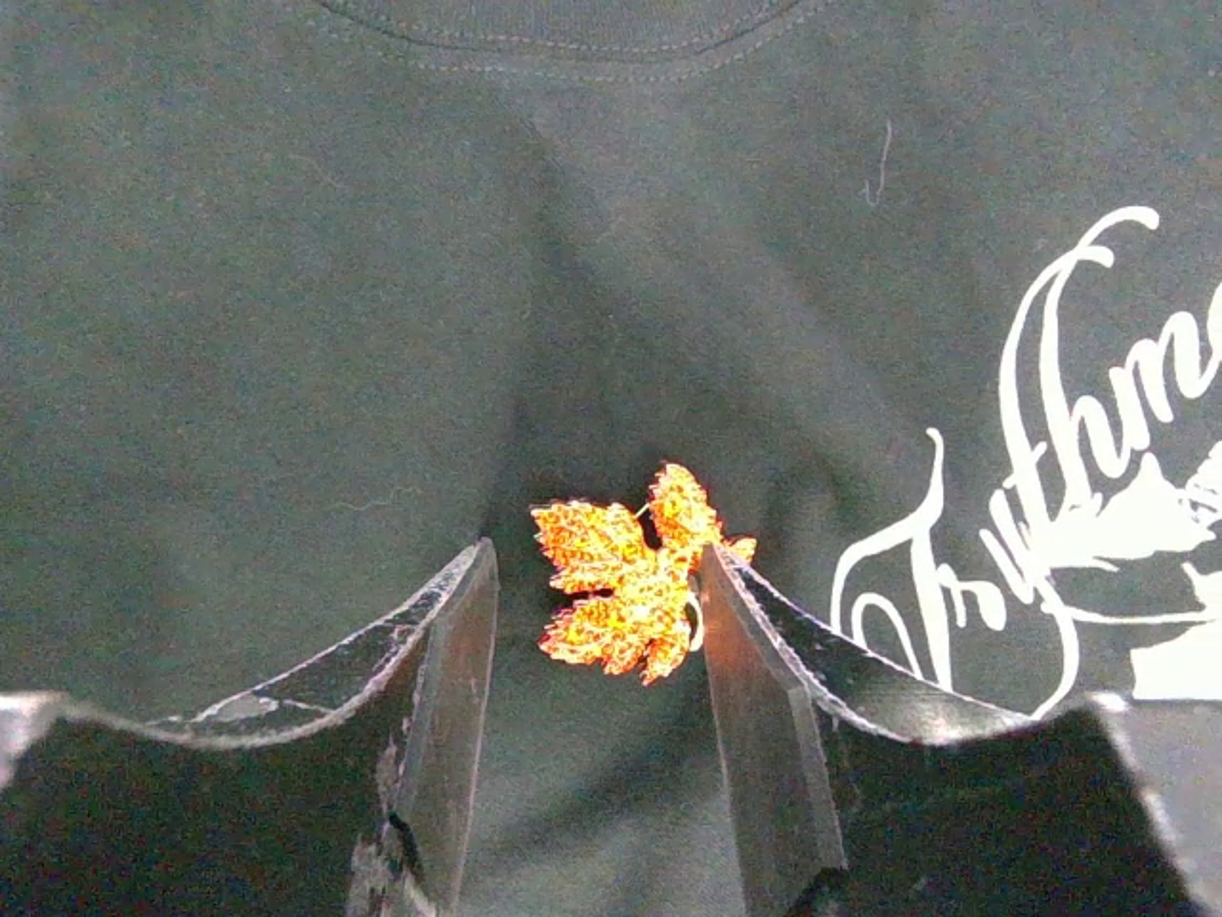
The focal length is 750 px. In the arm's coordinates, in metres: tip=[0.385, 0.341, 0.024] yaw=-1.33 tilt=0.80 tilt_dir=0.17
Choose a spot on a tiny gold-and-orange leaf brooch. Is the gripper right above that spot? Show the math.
Tiny gold-and-orange leaf brooch: at (631, 625)
Spot straight below the gripper: (597, 564)
Error right in the picture ≈ 0.006 m
Error up in the picture ≈ -0.010 m
Picture right, in the arm's axes = (cos(yaw), sin(yaw)) = (cos(-1.33), sin(-1.33)) = (0.238, -0.971)
Picture up, in the arm's axes = (-sin(yaw), cos(yaw)) = (0.971, 0.238)
Move = error right · picture right + error up · picture up = 0.006 · (0.238, -0.971) + (-0.010) · (0.971, 0.238) = (-0.008, -0.008) m
New position = tip + move = (0.385, 0.341) + (-0.008, -0.008) = (0.377, 0.333) m
Distance to move = √((-0.008)² + (-0.008)²) = 0.011 m
Lined up (within 0.02 m)? 0.011 < 0.02, so yes
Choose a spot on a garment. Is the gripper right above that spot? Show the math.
Garment: at (371, 277)
Spot straight below the gripper: (597, 564)
Error right in the picture ≈ -0.043 m
Error up in the picture ≈ 0.057 m
Picture right, in the arm's axes = (cos(yaw), sin(yaw)) = (cos(-1.33), sin(-1.33)) = (0.238, -0.971)
Picture up, in the arm's axes = (-sin(yaw), cos(yaw)) = (0.971, 0.238)
Move = error right · picture right + error up · picture up = -0.043 · (0.238, -0.971) + 0.057 · (0.971, 0.238) = (0.045, 0.055) m
New position = tip + move = (0.385, 0.341) + (0.045, 0.055) = (0.430, 0.396) m
Distance to move = √(0.045² + 0.055²) = 0.071 m
Lined up (within 0.02 m)? 0.071 ≥ 0.02, so no
